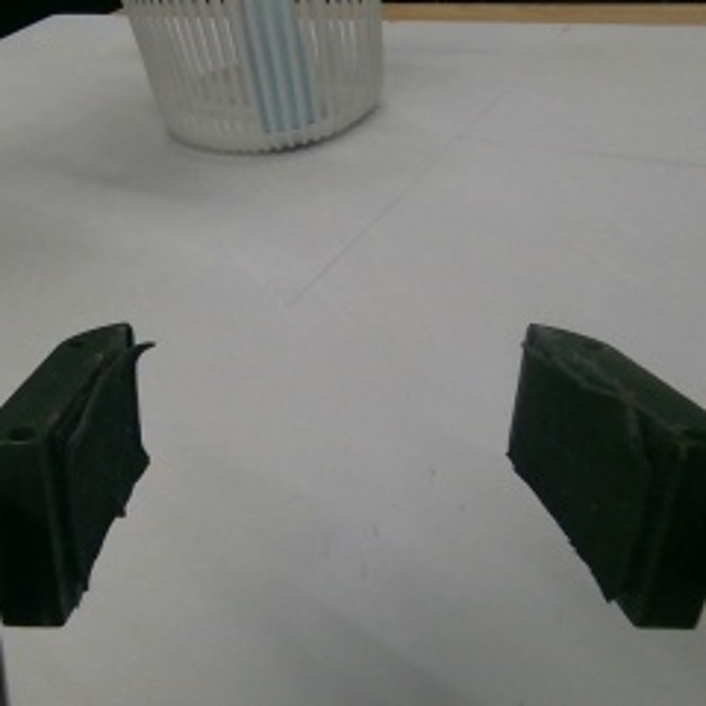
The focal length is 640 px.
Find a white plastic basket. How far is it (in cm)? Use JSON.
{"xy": [260, 66], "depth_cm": 28.3}
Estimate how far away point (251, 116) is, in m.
0.300
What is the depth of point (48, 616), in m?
0.074
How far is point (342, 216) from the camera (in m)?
0.263
